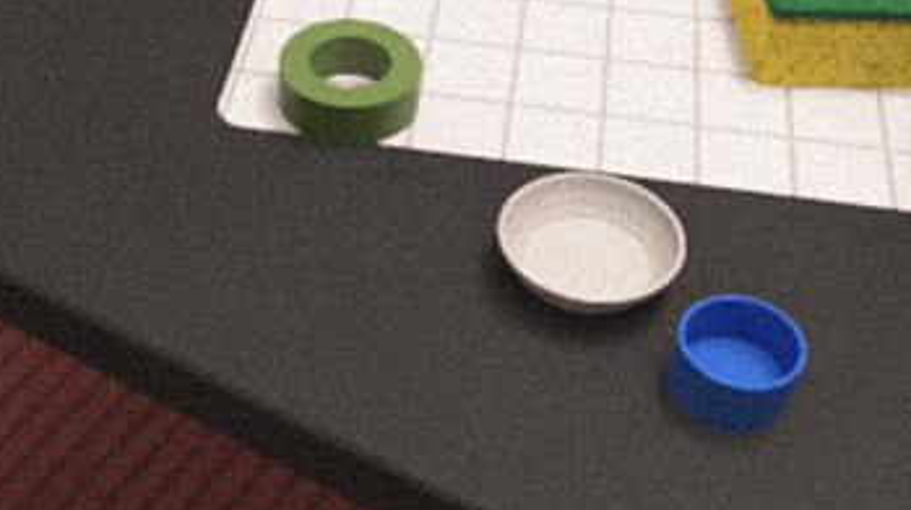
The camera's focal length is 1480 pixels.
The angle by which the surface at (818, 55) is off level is 90°.
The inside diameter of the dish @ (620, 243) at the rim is 61 mm.
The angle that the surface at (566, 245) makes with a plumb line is 90°.
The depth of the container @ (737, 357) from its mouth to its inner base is 19 mm.
